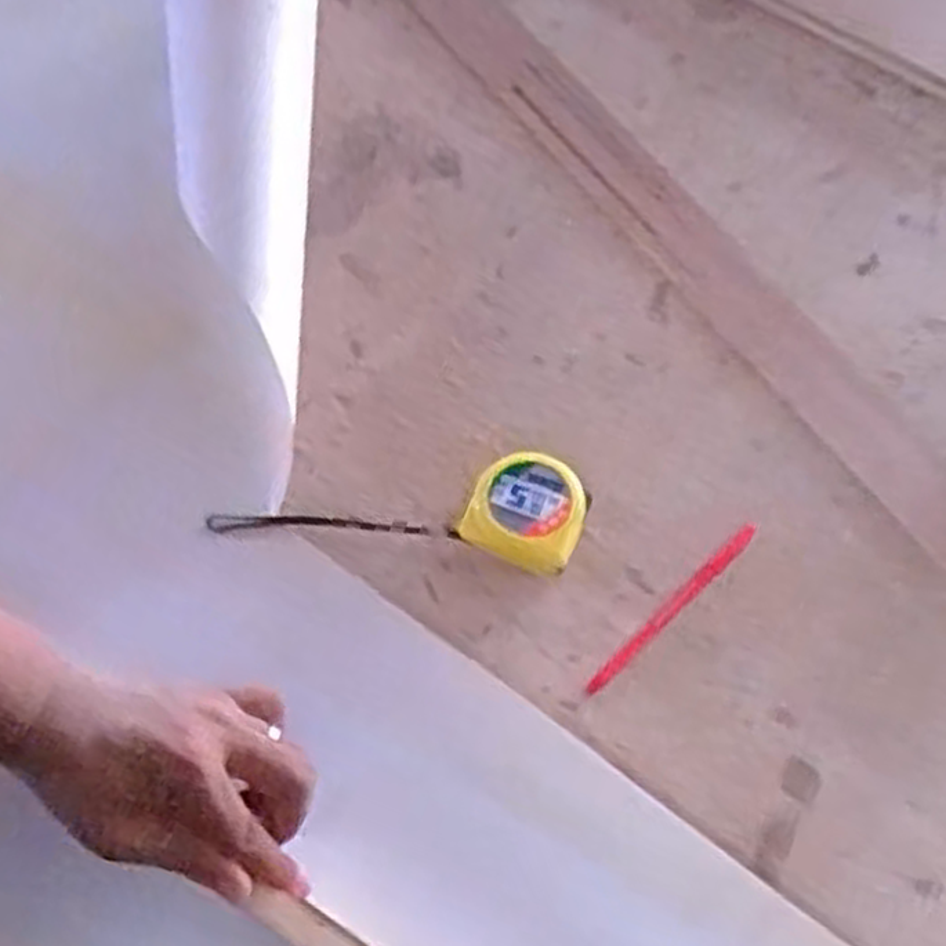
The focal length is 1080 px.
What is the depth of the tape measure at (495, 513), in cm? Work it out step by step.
Opposite edges: (213, 513), (571, 557)
Real size parallel to the image plane ≈ 21.1 cm
Size in the image = √((571 - 213)² + (557 - 513)²) = 361 px
Distance = focal length · real size / size in the image = 1080 · 21.1 / 361 = 63.1 cm
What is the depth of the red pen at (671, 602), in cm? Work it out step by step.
Opposite edges: (583, 694), (754, 527)
Real size parallel to the image plane ≈ 13.9 cm
Size in the image = √((754 - 583)² + (694 - 527)²) = 239 px
Distance = focal length · real size / size in the image = 1080 · 13.9 / 239 = 62.8 cm
